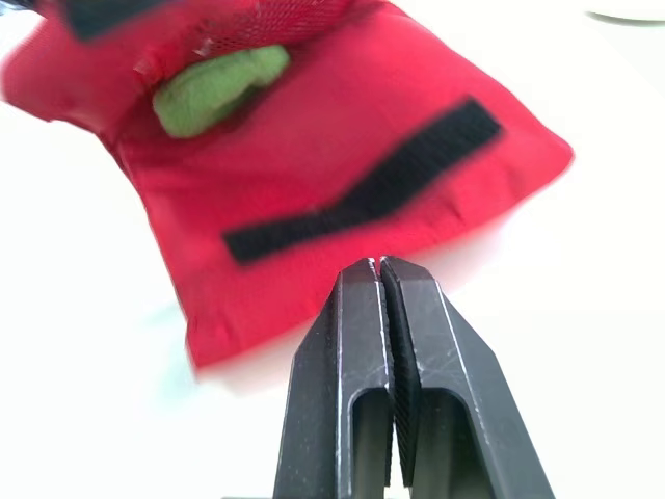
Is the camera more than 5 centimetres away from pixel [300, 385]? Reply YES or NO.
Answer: YES
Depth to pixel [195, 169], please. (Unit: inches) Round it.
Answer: approximately 7 inches
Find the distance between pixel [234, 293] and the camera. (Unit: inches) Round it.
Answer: approximately 6 inches
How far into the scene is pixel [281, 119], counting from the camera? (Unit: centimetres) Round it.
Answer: approximately 17 centimetres
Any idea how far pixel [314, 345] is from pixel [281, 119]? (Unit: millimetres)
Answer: approximately 130 millimetres
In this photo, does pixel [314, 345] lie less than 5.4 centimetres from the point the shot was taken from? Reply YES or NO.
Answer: NO
